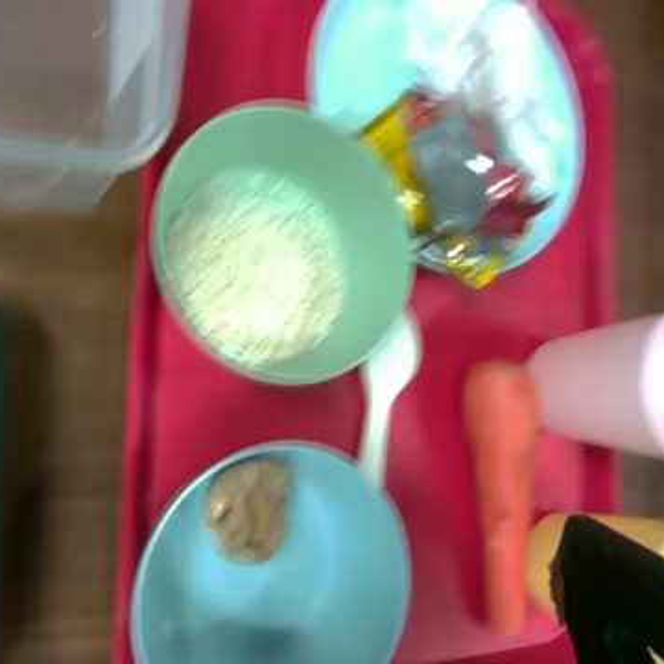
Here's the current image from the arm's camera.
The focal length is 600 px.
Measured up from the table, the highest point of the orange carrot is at 39 millimetres.
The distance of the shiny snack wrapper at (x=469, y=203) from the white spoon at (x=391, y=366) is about 90 millimetres.
